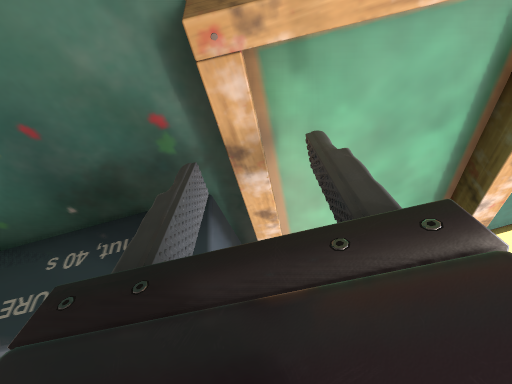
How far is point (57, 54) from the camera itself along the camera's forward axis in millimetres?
159

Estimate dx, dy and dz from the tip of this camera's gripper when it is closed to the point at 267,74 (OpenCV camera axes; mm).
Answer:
(8, -55, -7)

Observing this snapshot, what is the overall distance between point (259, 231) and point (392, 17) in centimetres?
17.2

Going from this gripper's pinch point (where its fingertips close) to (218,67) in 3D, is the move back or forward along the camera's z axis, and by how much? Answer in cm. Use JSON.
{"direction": "back", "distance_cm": 4.4}

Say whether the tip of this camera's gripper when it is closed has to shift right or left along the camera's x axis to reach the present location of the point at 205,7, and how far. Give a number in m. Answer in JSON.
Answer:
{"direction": "left", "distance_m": 0.022}

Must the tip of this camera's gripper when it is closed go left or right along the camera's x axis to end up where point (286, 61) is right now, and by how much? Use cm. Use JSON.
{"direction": "right", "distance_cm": 1.9}

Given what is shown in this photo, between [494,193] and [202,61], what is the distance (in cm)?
25.4

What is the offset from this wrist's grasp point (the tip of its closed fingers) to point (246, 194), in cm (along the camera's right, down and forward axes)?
(-0.6, 1.9, 2.6)

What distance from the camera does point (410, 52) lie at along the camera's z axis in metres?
0.177

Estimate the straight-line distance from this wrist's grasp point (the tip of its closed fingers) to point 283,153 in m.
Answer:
0.048

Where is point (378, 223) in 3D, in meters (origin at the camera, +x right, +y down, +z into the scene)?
(0.030, 0.008, 0.071)

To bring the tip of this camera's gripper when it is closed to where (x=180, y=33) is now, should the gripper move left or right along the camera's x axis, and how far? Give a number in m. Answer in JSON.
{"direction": "left", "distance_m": 0.040}

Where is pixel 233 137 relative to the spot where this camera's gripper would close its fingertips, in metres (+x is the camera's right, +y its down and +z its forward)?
(-0.012, -0.015, -0.012)

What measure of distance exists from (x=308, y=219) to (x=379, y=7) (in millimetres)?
198

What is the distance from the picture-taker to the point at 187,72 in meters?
0.174

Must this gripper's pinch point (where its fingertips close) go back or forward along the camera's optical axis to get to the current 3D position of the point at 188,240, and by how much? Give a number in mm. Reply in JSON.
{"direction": "back", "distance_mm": 48}

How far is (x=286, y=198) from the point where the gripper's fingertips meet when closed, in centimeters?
8.9

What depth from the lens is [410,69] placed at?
185mm

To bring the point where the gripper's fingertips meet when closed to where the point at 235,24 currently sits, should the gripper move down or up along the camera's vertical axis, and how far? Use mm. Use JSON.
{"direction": "up", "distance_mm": 57}

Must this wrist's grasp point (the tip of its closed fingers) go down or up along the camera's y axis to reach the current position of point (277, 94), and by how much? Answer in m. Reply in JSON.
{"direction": "up", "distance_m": 0.046}
